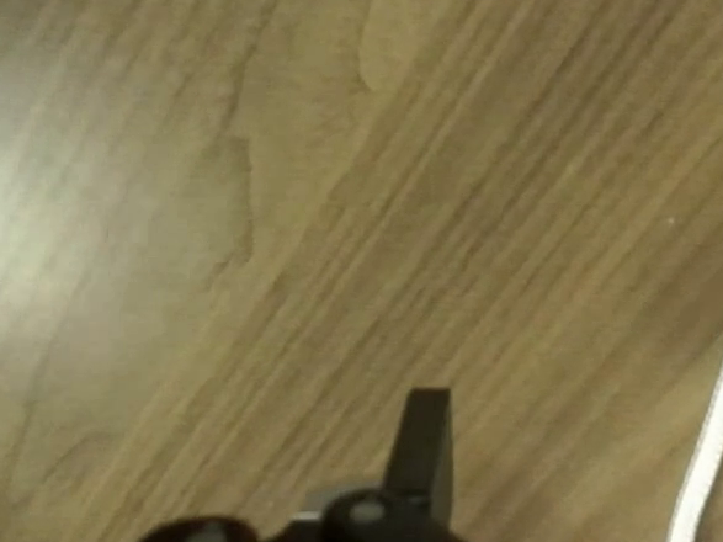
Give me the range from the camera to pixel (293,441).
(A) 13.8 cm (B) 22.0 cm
(B) 22.0 cm
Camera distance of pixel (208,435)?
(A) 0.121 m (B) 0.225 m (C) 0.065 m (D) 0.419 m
(B) 0.225 m
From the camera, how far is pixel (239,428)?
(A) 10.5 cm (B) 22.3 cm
(B) 22.3 cm
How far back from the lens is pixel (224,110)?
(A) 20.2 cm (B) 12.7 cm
(A) 20.2 cm
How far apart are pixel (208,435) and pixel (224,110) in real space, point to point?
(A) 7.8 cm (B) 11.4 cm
(A) 7.8 cm
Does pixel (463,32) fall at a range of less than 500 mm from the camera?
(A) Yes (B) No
(A) Yes
